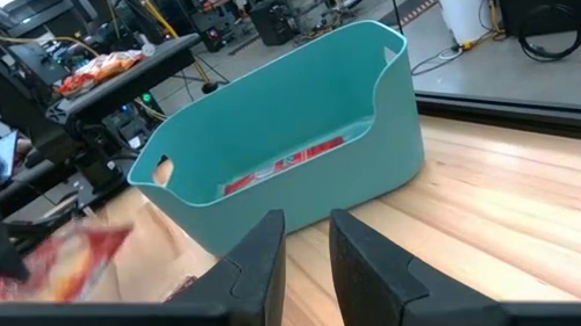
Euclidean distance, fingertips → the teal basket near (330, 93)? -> Approx. 14.7 inches.
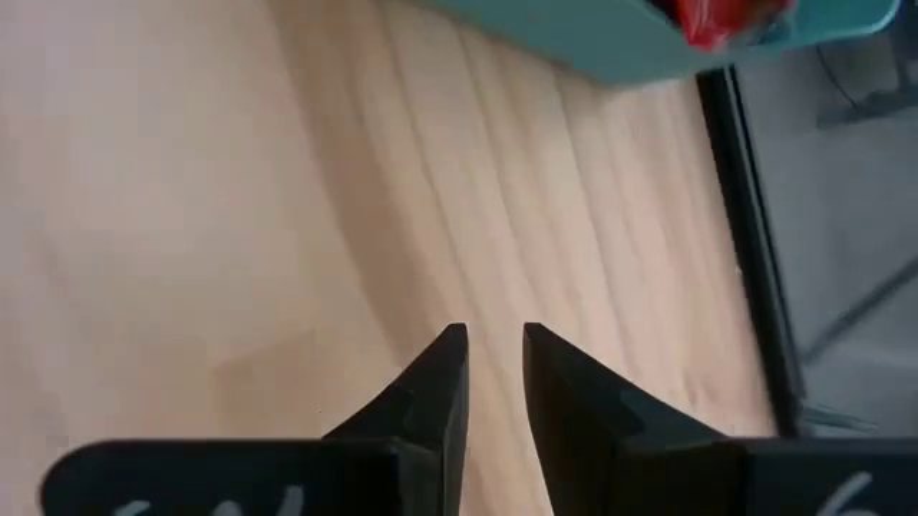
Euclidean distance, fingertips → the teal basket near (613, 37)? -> Approx. 7.4 inches.
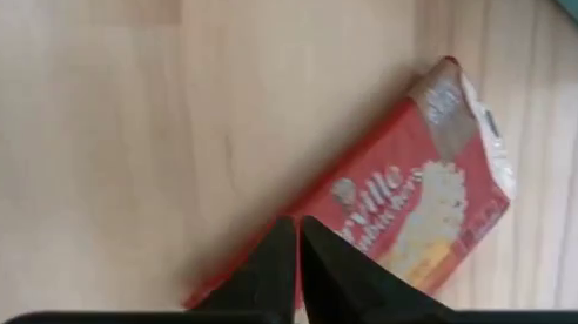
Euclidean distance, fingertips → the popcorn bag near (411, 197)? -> Approx. 3.6 inches.
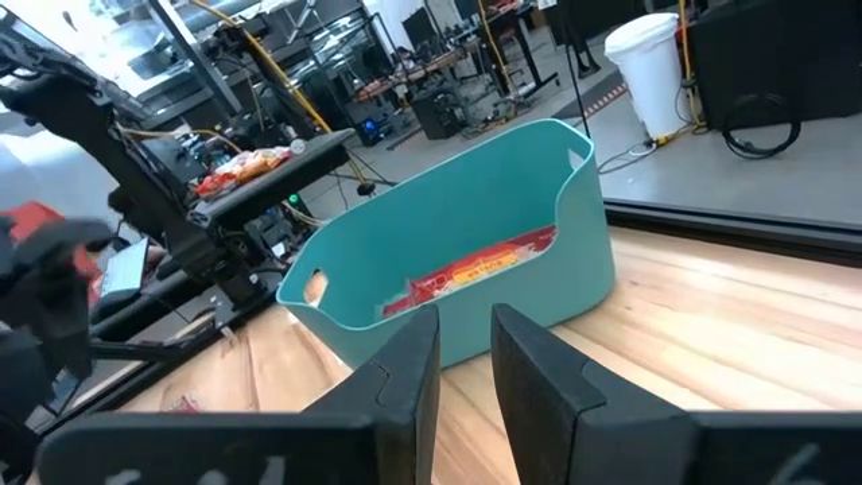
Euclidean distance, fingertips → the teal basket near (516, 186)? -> Approx. 14.7 inches.
